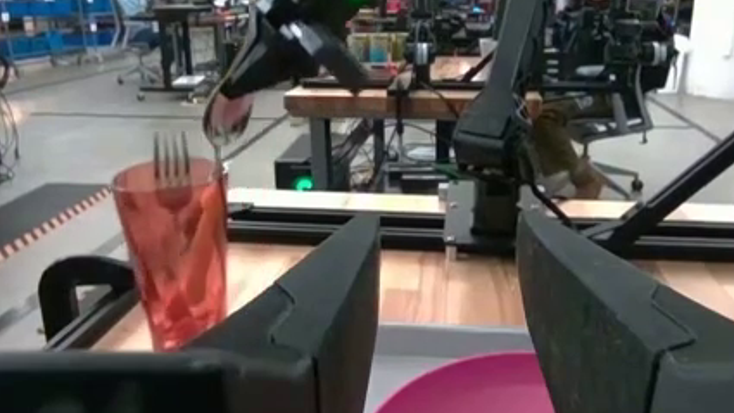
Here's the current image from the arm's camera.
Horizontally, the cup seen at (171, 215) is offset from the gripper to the left.
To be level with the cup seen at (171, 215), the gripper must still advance 28.8 centimetres.
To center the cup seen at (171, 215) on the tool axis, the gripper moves 19.1 centimetres to the left and 14.4 centimetres down.
